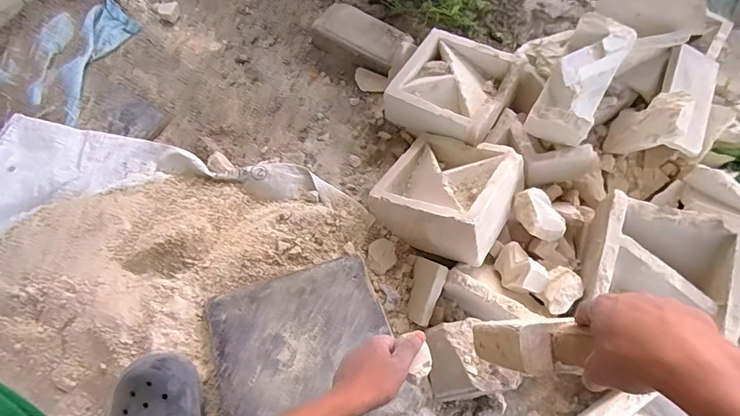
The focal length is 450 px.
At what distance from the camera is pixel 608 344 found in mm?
317

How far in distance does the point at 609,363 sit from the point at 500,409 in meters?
0.370

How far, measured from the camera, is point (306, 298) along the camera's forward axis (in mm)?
673

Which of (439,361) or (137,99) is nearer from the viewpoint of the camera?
(439,361)

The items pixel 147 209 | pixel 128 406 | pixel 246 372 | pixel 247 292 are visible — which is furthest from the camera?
pixel 147 209

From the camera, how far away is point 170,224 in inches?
28.19

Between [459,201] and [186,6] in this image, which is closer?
[459,201]

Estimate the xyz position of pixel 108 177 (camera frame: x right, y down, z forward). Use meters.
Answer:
(-0.463, -0.054, 0.799)

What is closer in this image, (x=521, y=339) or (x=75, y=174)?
(x=521, y=339)

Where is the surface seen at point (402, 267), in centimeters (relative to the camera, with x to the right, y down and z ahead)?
(5.4, 10.0, 75.5)

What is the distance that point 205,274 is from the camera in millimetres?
686

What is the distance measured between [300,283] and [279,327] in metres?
0.072

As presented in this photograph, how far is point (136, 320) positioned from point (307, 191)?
0.334 meters

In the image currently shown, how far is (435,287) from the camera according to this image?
2.308 feet

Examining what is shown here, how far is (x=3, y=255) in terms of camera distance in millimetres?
689

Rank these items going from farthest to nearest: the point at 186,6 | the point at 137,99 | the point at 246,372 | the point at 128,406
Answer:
the point at 186,6
the point at 137,99
the point at 246,372
the point at 128,406

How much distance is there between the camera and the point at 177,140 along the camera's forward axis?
0.875m

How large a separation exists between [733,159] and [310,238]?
0.836 metres

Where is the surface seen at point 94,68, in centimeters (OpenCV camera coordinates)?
(-56.2, -28.5, 91.9)

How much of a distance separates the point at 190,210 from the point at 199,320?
0.194 metres

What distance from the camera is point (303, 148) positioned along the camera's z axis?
86.2 centimetres

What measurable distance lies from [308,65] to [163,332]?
62.4 centimetres

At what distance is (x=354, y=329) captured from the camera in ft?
2.143
